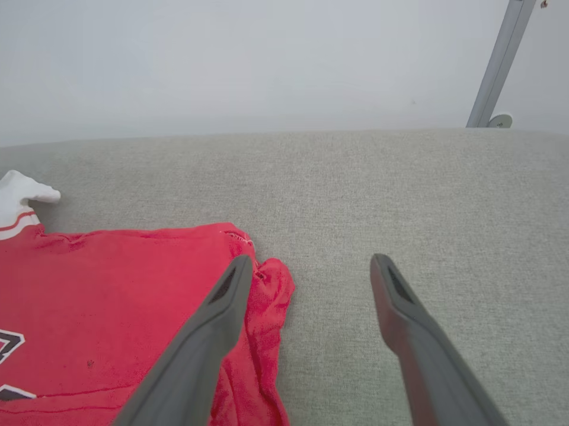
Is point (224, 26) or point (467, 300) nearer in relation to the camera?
point (467, 300)

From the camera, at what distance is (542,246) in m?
0.23

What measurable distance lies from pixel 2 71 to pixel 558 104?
3.318ft

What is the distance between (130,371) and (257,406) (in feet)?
0.31

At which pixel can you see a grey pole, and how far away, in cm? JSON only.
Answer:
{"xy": [496, 59], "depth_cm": 43.8}

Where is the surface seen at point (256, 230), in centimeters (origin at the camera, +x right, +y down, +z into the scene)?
(-2.4, 1.7, 26.8)

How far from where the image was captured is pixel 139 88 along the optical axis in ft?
1.75

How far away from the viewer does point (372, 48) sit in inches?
17.42

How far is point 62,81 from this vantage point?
53.7 centimetres

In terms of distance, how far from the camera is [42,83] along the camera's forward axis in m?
0.54

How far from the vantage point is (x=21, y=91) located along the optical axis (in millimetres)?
560

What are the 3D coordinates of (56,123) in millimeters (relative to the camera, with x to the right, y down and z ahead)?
(-459, -180, 609)

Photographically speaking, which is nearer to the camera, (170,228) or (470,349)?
(470,349)

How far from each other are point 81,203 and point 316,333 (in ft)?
0.95

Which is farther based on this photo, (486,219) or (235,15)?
(235,15)

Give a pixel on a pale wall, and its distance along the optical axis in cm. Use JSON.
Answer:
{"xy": [222, 59], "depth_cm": 48.1}

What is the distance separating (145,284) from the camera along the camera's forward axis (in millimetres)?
245

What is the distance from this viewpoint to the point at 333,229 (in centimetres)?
25.9

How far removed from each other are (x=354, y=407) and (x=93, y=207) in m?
0.31
